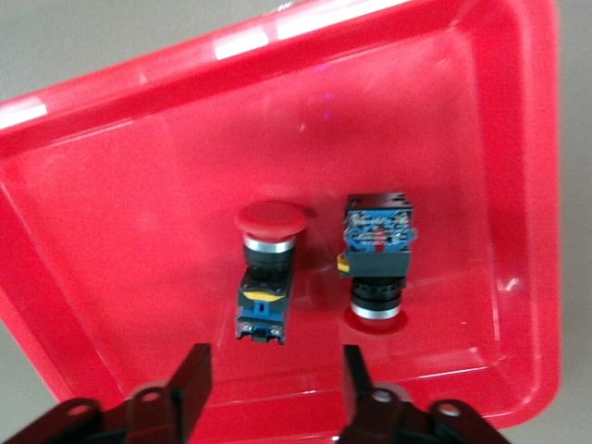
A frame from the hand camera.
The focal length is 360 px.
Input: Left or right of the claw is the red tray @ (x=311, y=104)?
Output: Right.
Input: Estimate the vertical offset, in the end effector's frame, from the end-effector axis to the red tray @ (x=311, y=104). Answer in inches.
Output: Up by 4.9 inches.
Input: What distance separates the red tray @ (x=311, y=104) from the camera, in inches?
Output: 7.5 inches.
